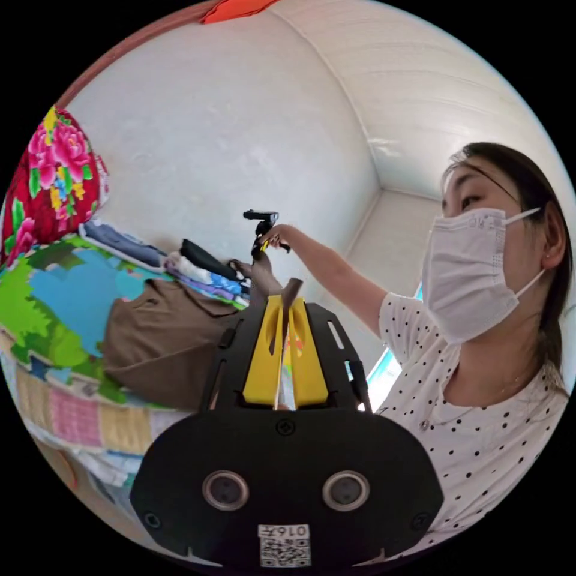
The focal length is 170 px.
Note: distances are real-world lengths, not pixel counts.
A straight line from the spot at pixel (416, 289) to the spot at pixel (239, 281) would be 203.9 centimetres long.
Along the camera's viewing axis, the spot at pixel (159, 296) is 46.5 centimetres out.
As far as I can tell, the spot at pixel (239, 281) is 102.8 centimetres from the camera.
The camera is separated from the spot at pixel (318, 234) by 191.8 centimetres.
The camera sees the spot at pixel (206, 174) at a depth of 90.5 centimetres.
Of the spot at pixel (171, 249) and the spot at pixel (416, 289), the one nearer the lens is the spot at pixel (171, 249).
